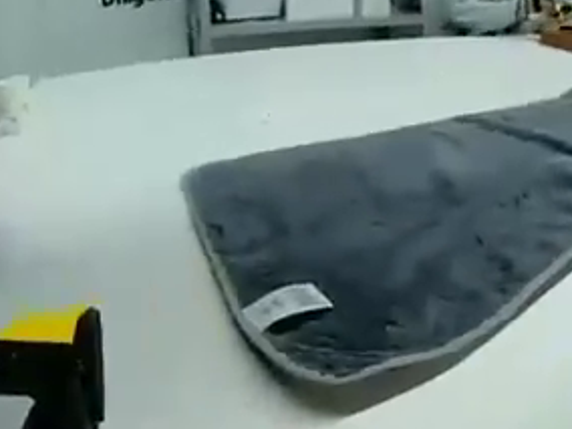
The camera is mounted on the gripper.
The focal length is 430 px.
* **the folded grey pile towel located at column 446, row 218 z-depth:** 36 centimetres.
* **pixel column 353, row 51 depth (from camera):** 112 centimetres.
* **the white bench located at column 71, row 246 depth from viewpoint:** 35 centimetres.
